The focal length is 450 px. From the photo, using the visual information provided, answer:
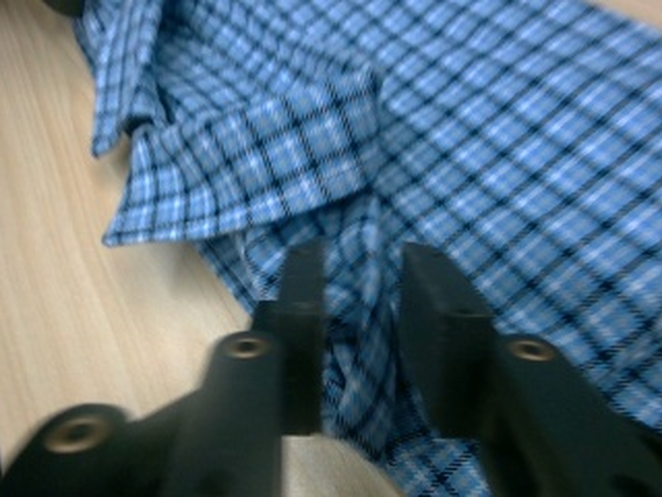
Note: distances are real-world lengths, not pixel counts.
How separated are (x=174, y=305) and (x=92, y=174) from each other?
7.5cm

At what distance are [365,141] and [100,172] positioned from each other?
0.113 meters

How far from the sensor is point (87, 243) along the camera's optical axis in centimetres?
16.2

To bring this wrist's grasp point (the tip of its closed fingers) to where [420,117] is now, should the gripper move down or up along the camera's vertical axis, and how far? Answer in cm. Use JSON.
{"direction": "up", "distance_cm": 5.3}

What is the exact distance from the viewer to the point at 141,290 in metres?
0.149

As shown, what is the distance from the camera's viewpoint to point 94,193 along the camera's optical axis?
0.174m

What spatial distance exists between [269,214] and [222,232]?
0.052 ft

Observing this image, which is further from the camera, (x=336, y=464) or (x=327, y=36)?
(x=327, y=36)

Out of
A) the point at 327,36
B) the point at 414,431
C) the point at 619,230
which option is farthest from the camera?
the point at 327,36

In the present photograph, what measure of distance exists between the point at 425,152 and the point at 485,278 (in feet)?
0.187

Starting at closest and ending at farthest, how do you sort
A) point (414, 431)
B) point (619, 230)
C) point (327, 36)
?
point (414, 431) → point (619, 230) → point (327, 36)

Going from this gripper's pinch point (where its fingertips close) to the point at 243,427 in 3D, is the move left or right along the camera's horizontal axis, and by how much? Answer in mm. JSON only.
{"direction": "left", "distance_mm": 17}

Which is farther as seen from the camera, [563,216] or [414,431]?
[563,216]

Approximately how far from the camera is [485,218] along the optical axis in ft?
0.426

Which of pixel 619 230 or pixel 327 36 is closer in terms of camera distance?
pixel 619 230

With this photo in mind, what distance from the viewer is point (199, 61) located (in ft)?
0.647

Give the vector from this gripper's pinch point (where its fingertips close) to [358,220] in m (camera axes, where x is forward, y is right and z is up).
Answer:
(0.017, 0.001, 0.014)

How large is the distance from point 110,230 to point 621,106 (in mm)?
167

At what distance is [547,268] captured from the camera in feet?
0.411

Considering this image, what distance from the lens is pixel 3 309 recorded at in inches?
6.05

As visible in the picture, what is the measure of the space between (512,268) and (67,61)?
0.743 feet

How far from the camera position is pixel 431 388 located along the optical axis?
3.03 inches

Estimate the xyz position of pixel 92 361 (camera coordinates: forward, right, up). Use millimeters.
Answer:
(140, -75, -36)

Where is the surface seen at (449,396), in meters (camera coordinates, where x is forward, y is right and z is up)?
(0.074, 0.020, -0.024)

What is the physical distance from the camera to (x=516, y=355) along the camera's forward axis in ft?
0.225

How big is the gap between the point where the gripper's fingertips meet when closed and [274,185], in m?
0.038

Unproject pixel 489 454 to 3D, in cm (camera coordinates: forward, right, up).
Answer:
(7.0, 2.5, -3.2)
